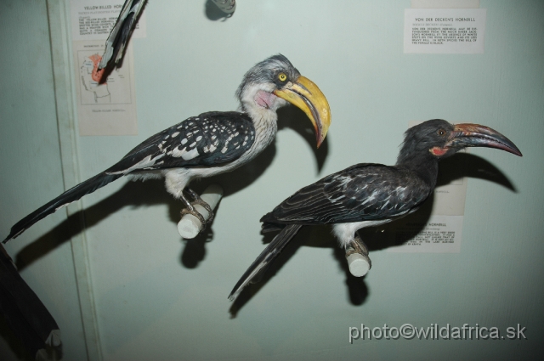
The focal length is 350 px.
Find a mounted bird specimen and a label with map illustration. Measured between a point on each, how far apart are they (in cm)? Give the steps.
Mounted bird specimen: pixel (371, 190), depth ≈ 40.5 cm
Label with map illustration: pixel (104, 93), depth ≈ 49.6 cm
Difference across the image ≈ 38.3 cm
Depth difference = 49.6 - 40.5 = 9.1 cm
Total distance = √(difference across the image² + depth difference²) = √(38.3² + 9.1²) = 39.4 cm
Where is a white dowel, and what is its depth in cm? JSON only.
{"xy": [193, 222], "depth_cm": 39.5}
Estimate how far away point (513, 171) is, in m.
0.508
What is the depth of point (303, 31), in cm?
47.2
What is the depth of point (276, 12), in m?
0.468
